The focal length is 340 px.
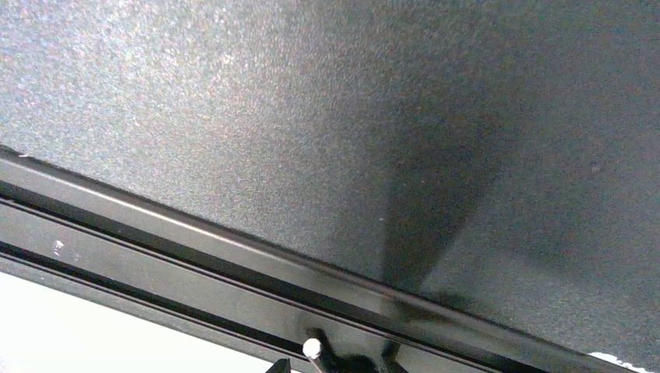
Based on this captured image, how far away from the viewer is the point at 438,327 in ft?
0.308

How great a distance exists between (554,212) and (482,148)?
0.022m

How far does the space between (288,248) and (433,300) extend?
4.2 centimetres

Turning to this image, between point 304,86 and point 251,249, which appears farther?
point 251,249

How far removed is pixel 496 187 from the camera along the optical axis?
0.066 meters

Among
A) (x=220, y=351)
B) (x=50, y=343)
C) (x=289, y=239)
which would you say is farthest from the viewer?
(x=50, y=343)

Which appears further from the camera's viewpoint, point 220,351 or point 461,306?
point 220,351

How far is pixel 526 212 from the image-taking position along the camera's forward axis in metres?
0.069

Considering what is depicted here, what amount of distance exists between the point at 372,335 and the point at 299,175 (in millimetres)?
59

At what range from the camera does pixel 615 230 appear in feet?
0.222

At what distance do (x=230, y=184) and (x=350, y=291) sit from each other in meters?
0.042

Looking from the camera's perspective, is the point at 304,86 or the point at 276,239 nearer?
the point at 304,86

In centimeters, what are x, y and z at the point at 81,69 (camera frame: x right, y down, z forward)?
(-4.9, -2.4, 6.7)

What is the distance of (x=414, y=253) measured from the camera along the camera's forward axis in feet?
0.266

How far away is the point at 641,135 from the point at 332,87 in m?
0.053

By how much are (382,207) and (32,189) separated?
0.302ft

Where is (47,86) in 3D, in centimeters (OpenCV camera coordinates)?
(-5.9, -2.1, 7.0)

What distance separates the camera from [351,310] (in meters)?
0.100

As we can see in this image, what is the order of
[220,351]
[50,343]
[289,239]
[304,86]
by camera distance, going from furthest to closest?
[50,343], [220,351], [289,239], [304,86]

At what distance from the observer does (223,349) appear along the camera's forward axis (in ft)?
0.404

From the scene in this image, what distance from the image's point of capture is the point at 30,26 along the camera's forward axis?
0.063m

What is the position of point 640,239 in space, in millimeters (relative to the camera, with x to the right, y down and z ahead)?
(64, 11, 68)

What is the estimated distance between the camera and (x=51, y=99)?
72 mm
